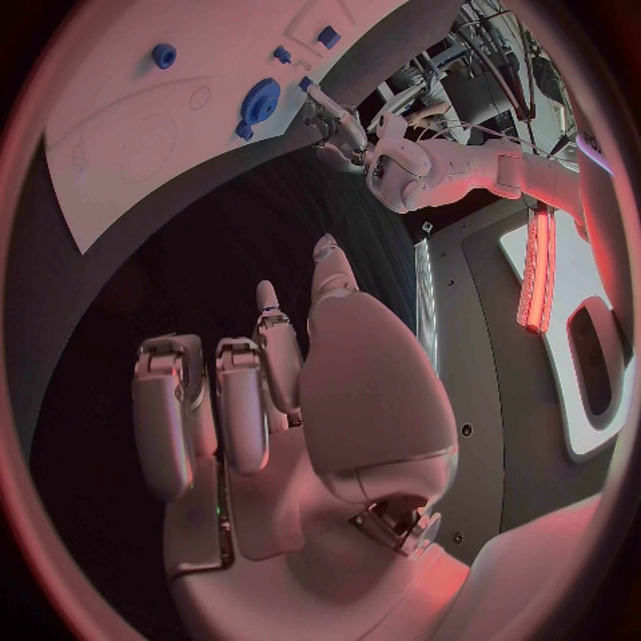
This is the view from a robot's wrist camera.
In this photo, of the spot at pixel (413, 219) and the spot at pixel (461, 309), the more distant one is the spot at pixel (413, 219).
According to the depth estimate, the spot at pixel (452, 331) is 1.5 m from the camera.
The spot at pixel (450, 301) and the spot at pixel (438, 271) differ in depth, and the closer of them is the spot at pixel (450, 301).
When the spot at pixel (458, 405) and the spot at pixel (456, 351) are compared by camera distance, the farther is the spot at pixel (456, 351).
